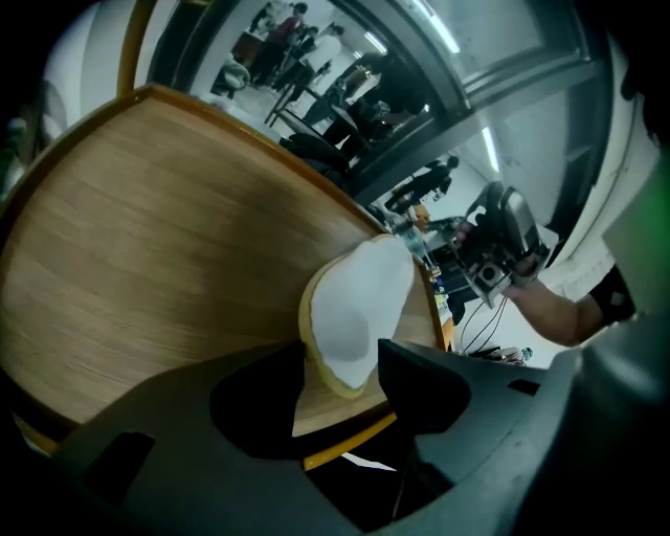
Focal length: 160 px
Prompt: What's the depth to the spot at pixel (295, 239)?
Response: approx. 6.1 inches

Prompt: please estimate depth for the spot at pixel (248, 151)
Response: approx. 5.5 inches

Prompt: I want to know how far the spot at pixel (408, 231) is from the camera.
Response: approx. 55.7 inches

